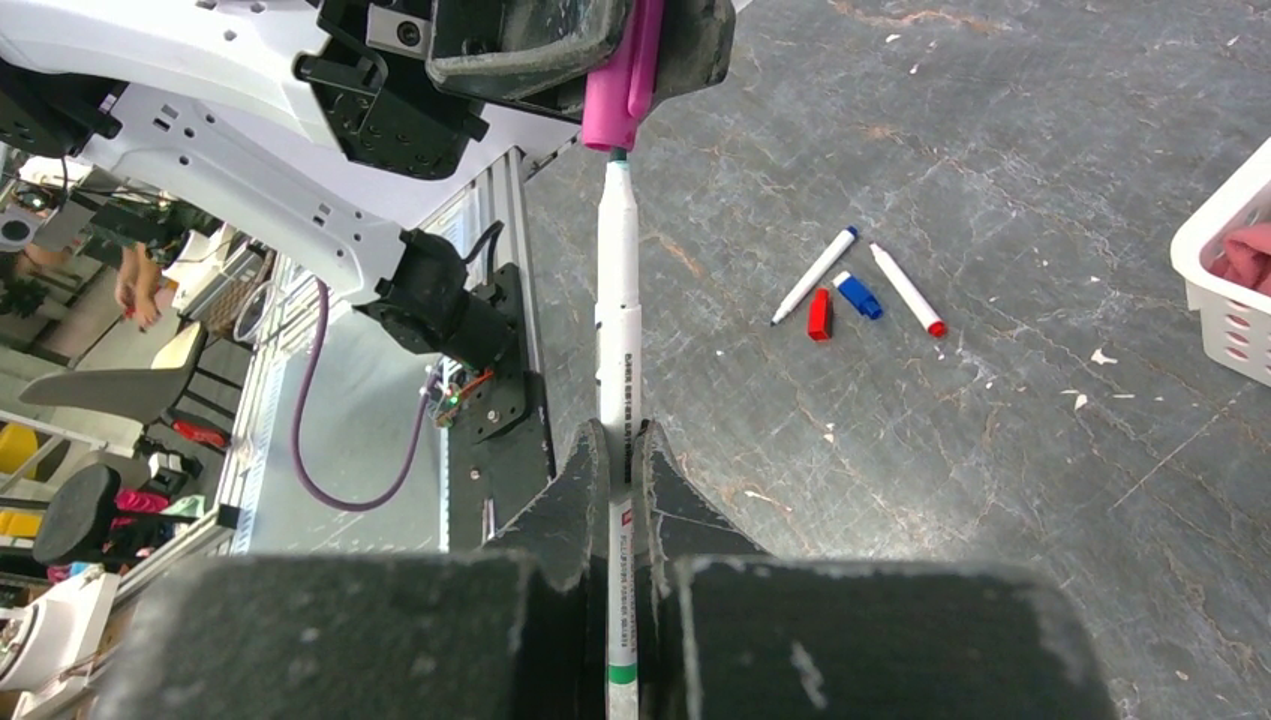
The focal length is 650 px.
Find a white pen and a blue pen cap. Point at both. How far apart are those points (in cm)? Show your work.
White pen: pixel (844, 239), depth ~ 43.9 cm
Blue pen cap: pixel (853, 291), depth ~ 41.2 cm
Difference in the image plane ~ 3.9 cm
Depth difference = 43.9 - 41.2 = 2.7 cm
Total distance = sqrt(difference in the image plane**2 + depth difference**2) = sqrt(3.9**2 + 2.7**2) = 4.7 cm
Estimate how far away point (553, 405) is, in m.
0.555
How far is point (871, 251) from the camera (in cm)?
43.0
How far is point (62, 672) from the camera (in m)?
0.806
